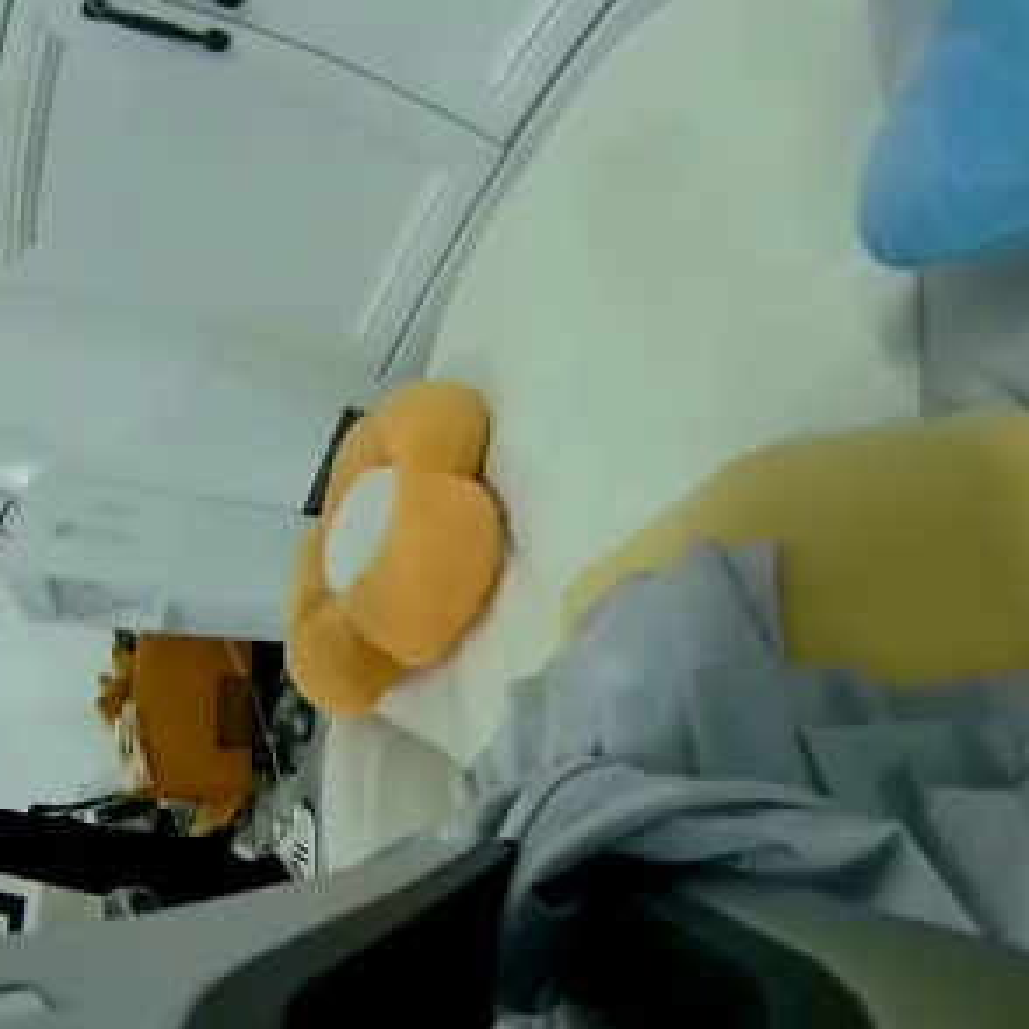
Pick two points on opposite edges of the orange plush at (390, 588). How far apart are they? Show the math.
Actual span ~ 28.1 cm
Endpoints: (345, 713), (466, 385)
Span in pixels = sqrt((466 - 345)**2 + (713 - 385)**2) = 350 px
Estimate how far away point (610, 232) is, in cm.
29.2
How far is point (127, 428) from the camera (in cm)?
103.6
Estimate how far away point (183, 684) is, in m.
1.49
